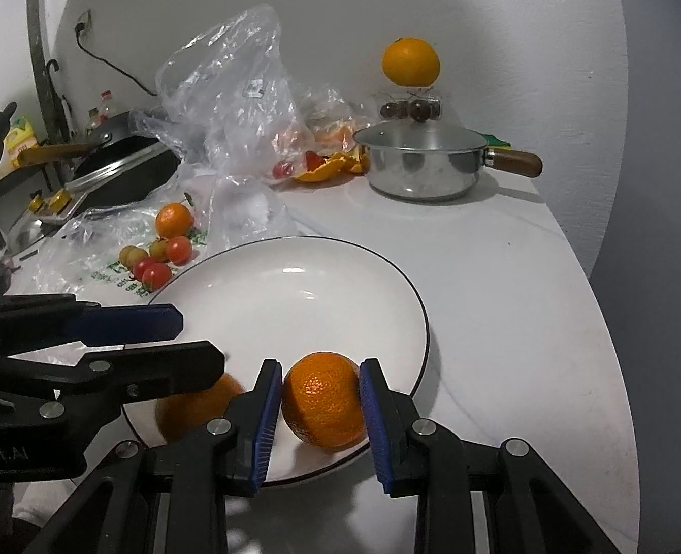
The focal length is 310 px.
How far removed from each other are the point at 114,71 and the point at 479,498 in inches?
47.38

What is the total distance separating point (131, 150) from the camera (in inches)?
17.83

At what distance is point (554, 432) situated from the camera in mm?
122

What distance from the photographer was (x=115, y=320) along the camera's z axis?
120mm

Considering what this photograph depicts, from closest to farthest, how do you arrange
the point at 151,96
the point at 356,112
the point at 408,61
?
the point at 408,61
the point at 356,112
the point at 151,96

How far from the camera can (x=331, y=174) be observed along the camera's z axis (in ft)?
1.320

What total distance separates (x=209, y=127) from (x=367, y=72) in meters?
0.345

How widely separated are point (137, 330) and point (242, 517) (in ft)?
0.336

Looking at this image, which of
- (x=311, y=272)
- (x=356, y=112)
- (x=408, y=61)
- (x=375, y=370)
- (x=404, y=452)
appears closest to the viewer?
(x=404, y=452)

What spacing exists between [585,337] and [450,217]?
185 millimetres

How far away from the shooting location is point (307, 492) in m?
0.117

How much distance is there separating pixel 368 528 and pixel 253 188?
0.262 meters

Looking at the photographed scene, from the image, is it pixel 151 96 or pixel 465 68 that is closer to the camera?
pixel 465 68

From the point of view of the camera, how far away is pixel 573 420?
124 mm

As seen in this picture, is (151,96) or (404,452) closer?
(404,452)

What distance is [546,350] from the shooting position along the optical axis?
165mm

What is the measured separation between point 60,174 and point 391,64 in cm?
126.9

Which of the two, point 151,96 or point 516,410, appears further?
point 151,96

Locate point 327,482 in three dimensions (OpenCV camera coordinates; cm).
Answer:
(-0.4, 9.3, 12.0)

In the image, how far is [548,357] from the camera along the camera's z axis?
16.0 cm

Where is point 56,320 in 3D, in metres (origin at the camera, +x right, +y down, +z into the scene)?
(-0.131, 0.019, 0.099)

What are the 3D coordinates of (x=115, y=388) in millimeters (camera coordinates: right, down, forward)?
(-68, 33, 72)

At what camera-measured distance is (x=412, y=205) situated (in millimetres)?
340
